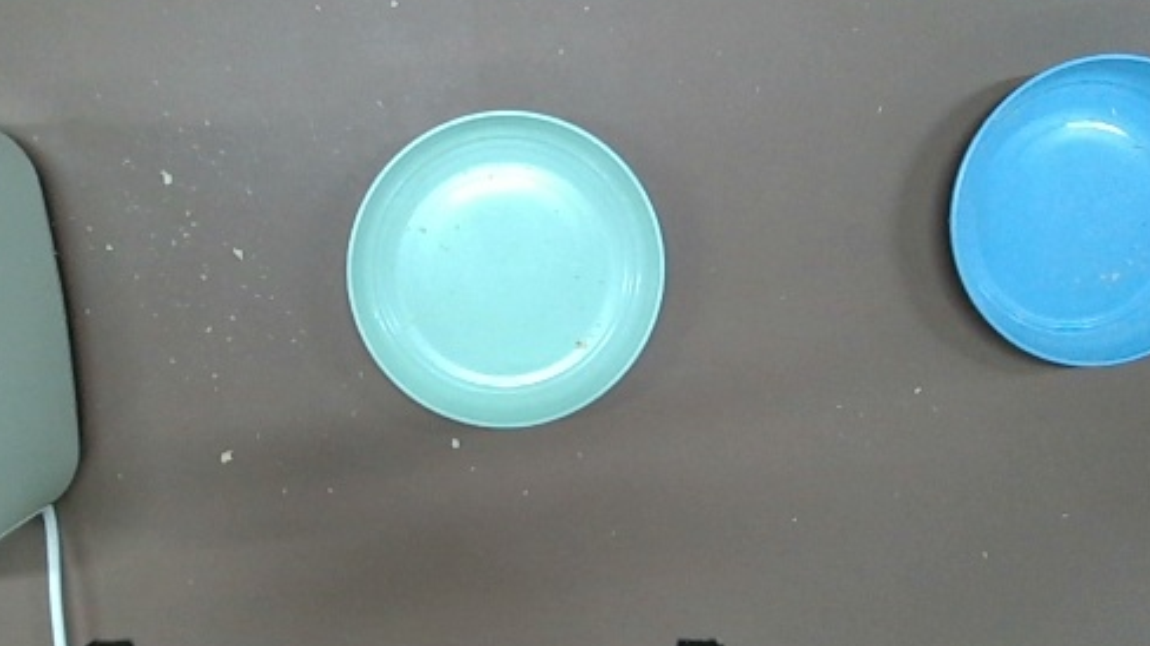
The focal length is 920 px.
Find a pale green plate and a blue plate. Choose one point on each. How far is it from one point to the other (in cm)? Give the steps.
Pale green plate: pixel (507, 269), depth ≈ 58.9 cm
Blue plate: pixel (1087, 211), depth ≈ 58.8 cm
Difference in the image plane ≈ 37.9 cm
Depth difference = 58.9 - 58.8 = 0.1 cm
Straight-line distance = sqrt(difference in the image plane^2 + depth difference^2) = sqrt(37.9^2 + 0.1^2) = 37.9 cm
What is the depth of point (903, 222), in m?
0.60
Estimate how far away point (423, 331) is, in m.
0.59
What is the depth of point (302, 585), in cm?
61.5
